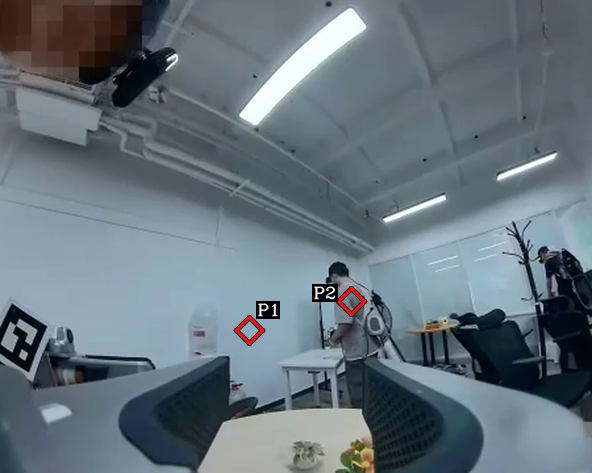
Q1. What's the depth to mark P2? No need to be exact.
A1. around 1.7 m

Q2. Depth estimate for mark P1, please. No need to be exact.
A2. around 2.3 m

